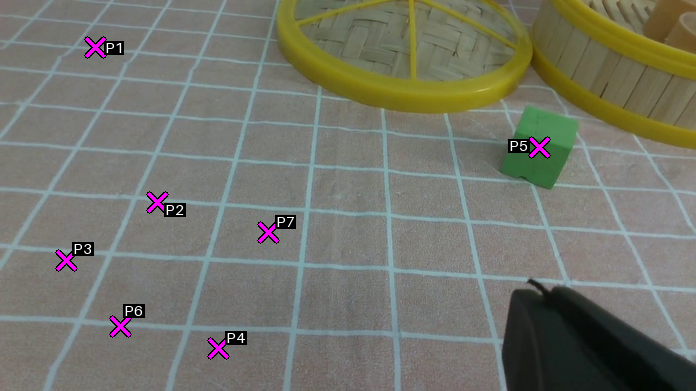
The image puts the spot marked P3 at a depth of 24.6 centimetres.
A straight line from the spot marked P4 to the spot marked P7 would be 7.1 centimetres long.
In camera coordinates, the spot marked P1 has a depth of 38.7 centimetres.
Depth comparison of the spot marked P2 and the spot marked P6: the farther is the spot marked P2.
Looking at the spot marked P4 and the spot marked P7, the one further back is the spot marked P7.
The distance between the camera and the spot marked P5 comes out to 30.6 centimetres.
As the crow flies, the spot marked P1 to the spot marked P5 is 33.9 centimetres.
